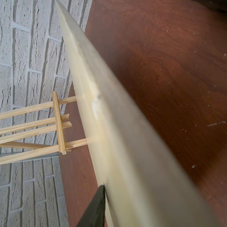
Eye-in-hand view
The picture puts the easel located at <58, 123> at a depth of 376mm.
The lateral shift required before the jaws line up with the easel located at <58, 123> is 206mm to the left.
